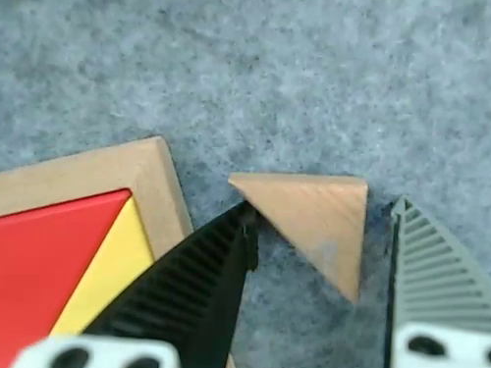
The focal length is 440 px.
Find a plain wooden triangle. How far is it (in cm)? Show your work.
Location: (316, 215)
Opposite edges: (290, 242), (353, 176)
Apparent size = √((353 − 290)² + (242 − 176)²) = 91 px
Actual size ≈ 2.3 cm
Distance = focal length × actual size / apparent size = 440 × 2.3 / 91 = 11.1 cm
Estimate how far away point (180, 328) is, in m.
0.08
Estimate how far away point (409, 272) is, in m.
0.09
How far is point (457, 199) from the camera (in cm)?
12.0
